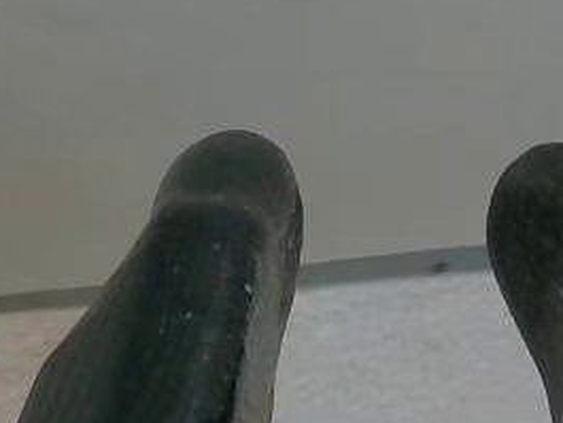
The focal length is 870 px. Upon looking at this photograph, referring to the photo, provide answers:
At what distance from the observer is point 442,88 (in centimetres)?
19.5

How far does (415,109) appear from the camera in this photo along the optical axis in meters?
0.196

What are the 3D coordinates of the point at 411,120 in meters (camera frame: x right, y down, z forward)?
(0.029, -0.020, 0.197)

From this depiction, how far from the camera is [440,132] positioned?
0.659 ft

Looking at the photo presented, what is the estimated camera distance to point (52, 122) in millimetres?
176

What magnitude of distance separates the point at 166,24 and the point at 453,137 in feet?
0.235

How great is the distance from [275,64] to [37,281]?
0.068 metres

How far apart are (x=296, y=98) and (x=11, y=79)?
56mm

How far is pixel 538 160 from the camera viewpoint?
95 millimetres

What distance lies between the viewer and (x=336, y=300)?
0.221 metres

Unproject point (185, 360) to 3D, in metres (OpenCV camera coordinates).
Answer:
(-0.007, 0.010, 0.064)

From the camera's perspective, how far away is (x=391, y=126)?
0.196 metres

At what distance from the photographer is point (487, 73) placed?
0.642 ft

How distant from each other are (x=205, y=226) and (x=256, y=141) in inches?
0.95

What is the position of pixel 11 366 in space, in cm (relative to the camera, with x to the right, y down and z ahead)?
(-5.9, 3.3, 20.6)

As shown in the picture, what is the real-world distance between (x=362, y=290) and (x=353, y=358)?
2.1 cm

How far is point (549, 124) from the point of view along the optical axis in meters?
0.208
